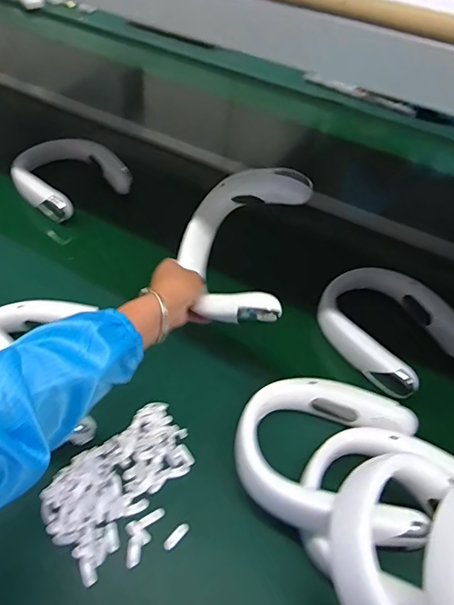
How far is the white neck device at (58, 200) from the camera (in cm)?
91.0
